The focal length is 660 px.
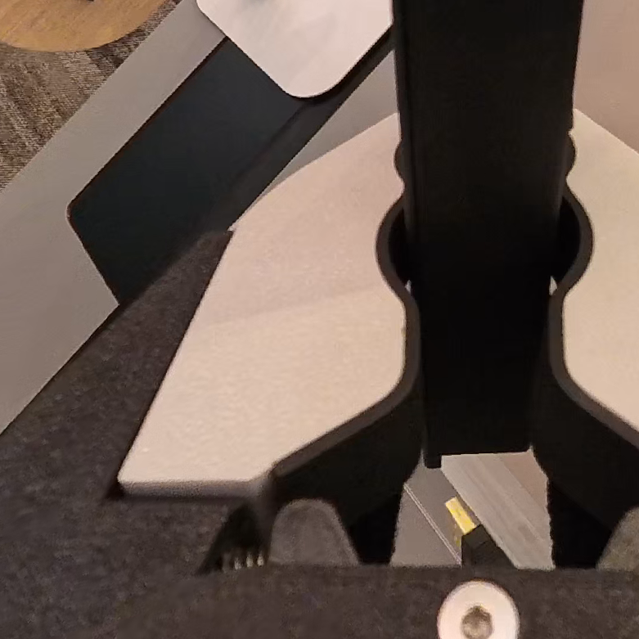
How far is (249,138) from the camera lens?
16.66 inches

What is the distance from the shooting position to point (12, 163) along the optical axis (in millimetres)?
1815

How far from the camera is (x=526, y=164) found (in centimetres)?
7.7

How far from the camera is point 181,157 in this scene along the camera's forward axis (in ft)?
1.481

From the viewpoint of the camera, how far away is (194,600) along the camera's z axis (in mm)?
61
